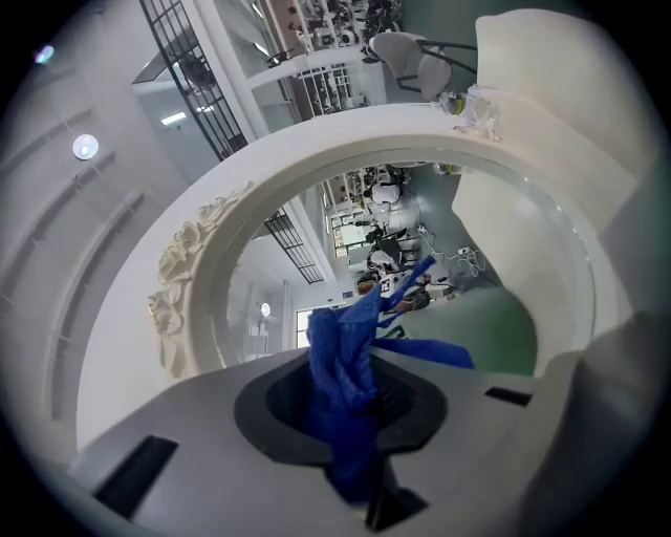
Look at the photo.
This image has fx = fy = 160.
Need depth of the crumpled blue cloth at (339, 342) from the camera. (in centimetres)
9.2 cm

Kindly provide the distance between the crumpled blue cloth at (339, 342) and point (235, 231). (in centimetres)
22.4 cm

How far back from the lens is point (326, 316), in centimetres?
9.7 cm

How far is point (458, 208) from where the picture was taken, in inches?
24.7 in

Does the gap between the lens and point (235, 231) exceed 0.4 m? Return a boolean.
false

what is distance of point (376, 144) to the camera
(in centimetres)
27.0 cm

